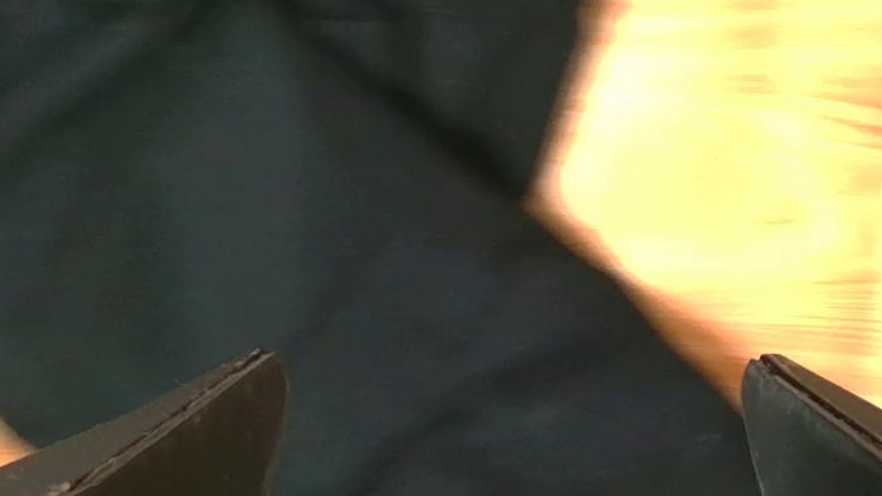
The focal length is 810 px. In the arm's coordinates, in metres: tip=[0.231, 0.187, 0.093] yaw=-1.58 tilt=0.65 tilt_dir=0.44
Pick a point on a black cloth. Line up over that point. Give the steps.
Black cloth: pixel (237, 100)
Spot straight below the gripper: (603, 254)
Offset right in the image ≈ -0.092 m
Offset up in the image ≈ 0.043 m
Image right, in the arm's axes = (cos(yaw), sin(yaw)) = (cos(-1.58), sin(-1.58)) = (-0.009, -1.000)
Image up, in the arm's axes = (-sin(yaw), cos(yaw)) = (1.000, -0.009)
Move = offset right · image right + offset up · image up = -0.092 · (-0.009, -1.000) + 0.043 · (1.000, -0.009) = (0.044, 0.092) m
Goal = tip + move = (0.231, 0.187) + (0.044, 0.092) = (0.275, 0.279) m
Distance to move = √(0.044² + 0.092²) = 0.102 m
Lined up before moving (within 0.02 m)? 0.102 ≥ 0.02, so no
